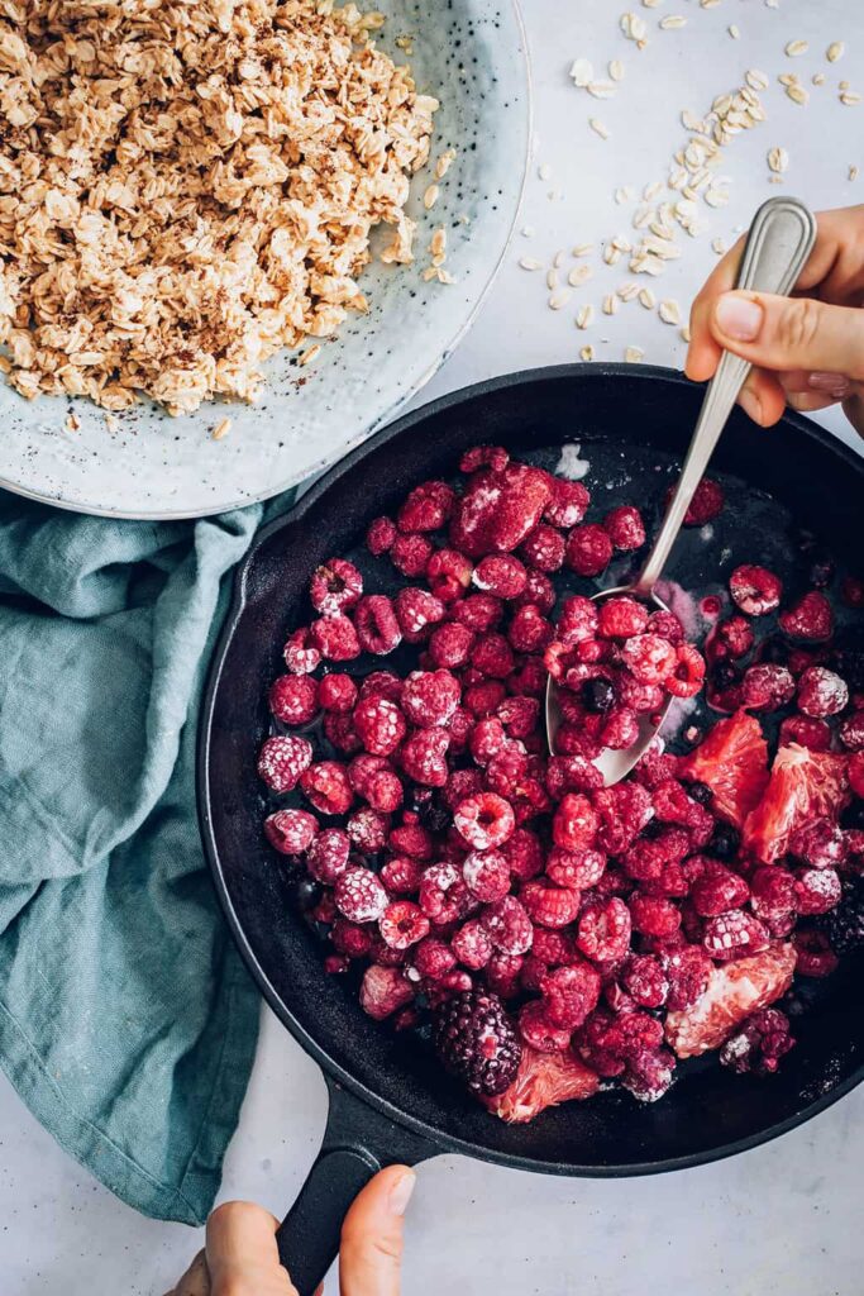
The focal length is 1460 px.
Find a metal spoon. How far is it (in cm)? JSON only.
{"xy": [763, 276], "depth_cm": 43.3}
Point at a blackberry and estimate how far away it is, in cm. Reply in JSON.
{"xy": [477, 1040], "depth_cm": 46.5}
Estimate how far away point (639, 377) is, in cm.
48.4
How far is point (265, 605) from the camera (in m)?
0.50
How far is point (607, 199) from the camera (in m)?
0.52
